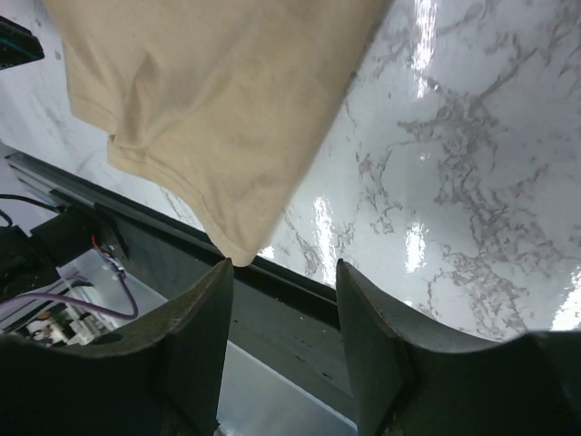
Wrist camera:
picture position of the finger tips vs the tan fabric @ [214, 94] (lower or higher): lower
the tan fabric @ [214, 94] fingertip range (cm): 10.5
